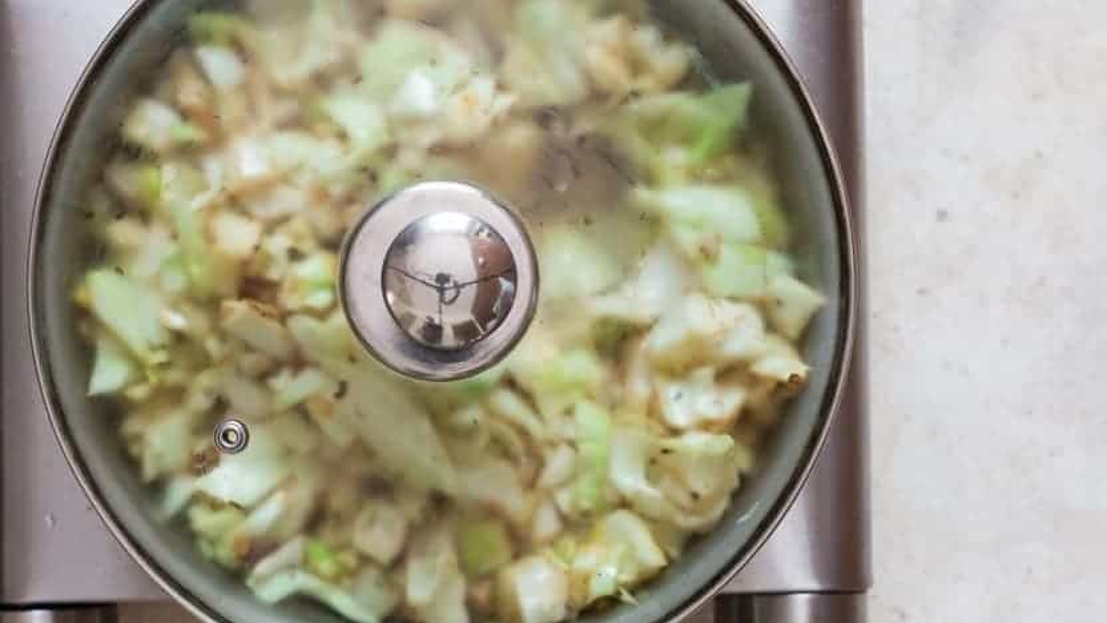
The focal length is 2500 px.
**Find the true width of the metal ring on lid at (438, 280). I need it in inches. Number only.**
2.3

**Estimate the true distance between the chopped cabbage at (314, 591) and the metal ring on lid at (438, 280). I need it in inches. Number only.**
4.4

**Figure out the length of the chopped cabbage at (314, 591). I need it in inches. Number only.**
1.7

